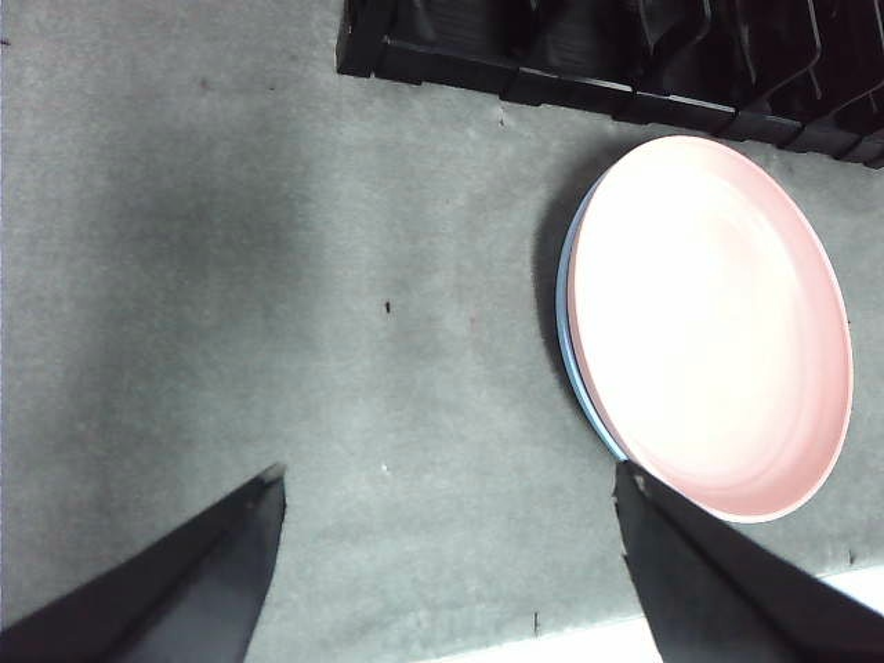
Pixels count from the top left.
Question: What forward distance along the approach axis separates the fingertips from the pink plate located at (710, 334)? [centimetres] A rough figure will do. Use a full sentence.
Answer: In the pointing direction, the distance still to close between the jaws and the pink plate is 23 cm.

Question: How far forward is the black rack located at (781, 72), measured from the fingertips along where the gripper points? [centimetres] A rough figure will do. Use a full sentence.
Answer: Moving straight along its axis, the tool tip reaches the level of the black rack after 27 cm.

Question: I need to line up with the pink plate. How far sideways? [centimetres] A rough figure will do. Use a full sentence.
Answer: The TCP must translate sideways to align with the pink plate, by 14 cm right.

Question: how much to nudge the hand left or right for the black rack
[centimetres] A rough figure will do. Use a full sentence.
Answer: The sideways correction needed to align the end effector with the black rack is 18 cm right.

